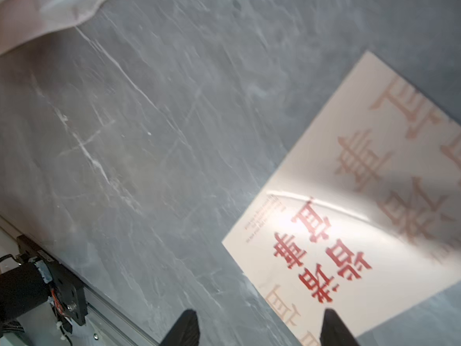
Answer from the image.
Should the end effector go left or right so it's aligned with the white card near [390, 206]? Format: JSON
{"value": "right"}
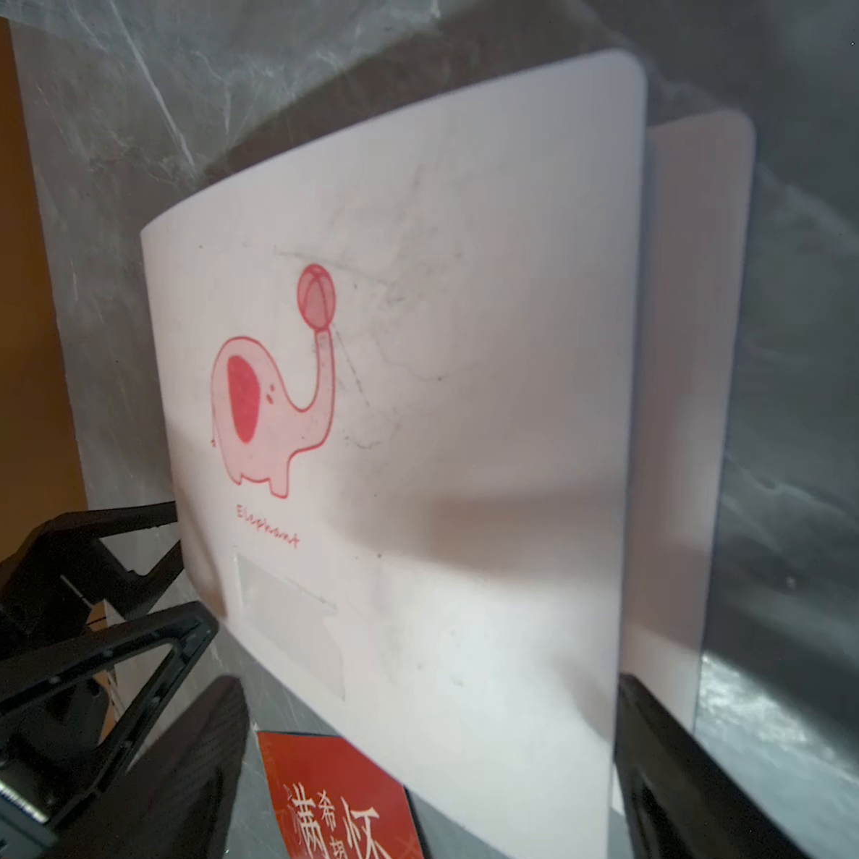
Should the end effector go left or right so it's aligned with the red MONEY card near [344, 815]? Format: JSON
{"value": "left"}
